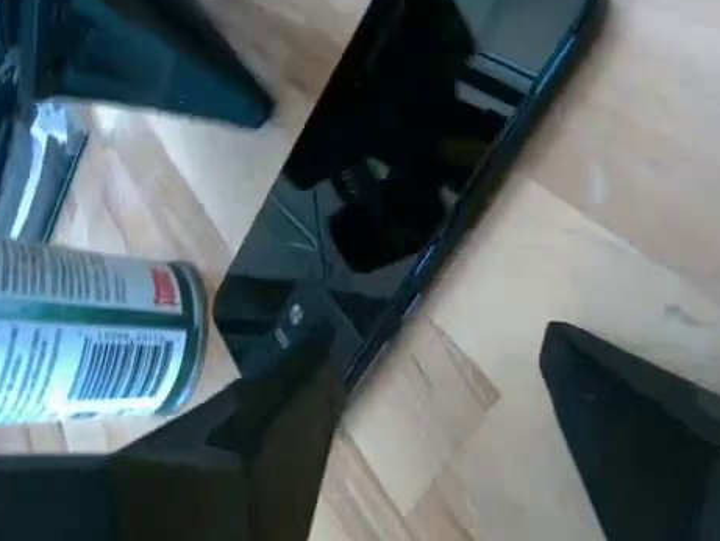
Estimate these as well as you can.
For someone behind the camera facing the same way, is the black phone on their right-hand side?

yes

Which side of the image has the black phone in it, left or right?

right

